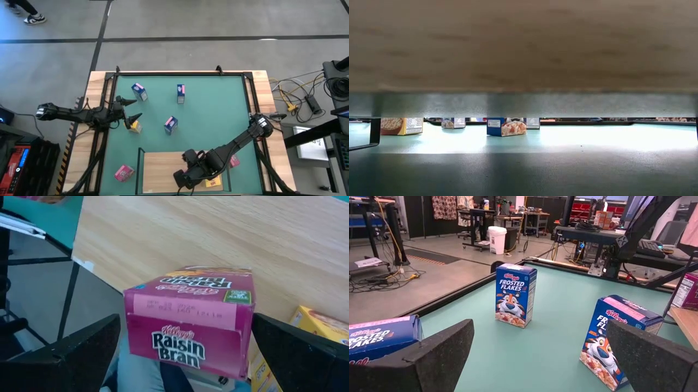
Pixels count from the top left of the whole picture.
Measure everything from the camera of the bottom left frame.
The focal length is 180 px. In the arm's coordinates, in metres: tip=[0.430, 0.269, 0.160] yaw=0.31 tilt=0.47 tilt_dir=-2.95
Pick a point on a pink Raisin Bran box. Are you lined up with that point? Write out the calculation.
Pink Raisin Bran box: at (190, 321)
Where the gripper would land: (191, 324)
Error right in the picture ~ 0.005 m
Error up in the picture ~ 0.009 m
Picture right, in the arm's axes = (cos(yaw), sin(yaw)) = (cos(0.31), sin(0.31)) = (0.952, 0.305)
Picture up, in the arm's axes = (-sin(yaw), cos(yaw)) = (-0.305, 0.952)
Move = error right * picture right + error up * picture up = 0.005 * (0.952, 0.305) + 0.009 * (-0.305, 0.952) = (0.002, 0.010) m
Target = tip + move = (0.430, 0.269) + (0.002, 0.010) = (0.432, 0.279) m
Distance to move = sqrt(0.002**2 + 0.010**2) = 0.010 m
Lined up (within 0.02 m)? 0.010 < 0.02, so yes
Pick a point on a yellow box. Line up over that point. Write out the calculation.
Yellow box: at (322, 326)
Where the gripper would land: (191, 324)
Error right in the picture ~ 0.082 m
Error up in the picture ~ -0.014 m
Picture right, in the arm's axes = (cos(yaw), sin(yaw)) = (cos(0.31), sin(0.31)) = (0.952, 0.305)
Picture up, in the arm's axes = (-sin(yaw), cos(yaw)) = (-0.305, 0.952)
Move = error right * picture right + error up * picture up = 0.082 * (0.952, 0.305) + (-0.014) * (-0.305, 0.952) = (0.082, 0.012) m
Target = tip + move = (0.430, 0.269) + (0.082, 0.012) = (0.512, 0.281) m
Distance to move = sqrt(0.082**2 + 0.012**2) = 0.083 m
Lined up to begin with (within 0.02 m)? 0.083 >= 0.02, so no
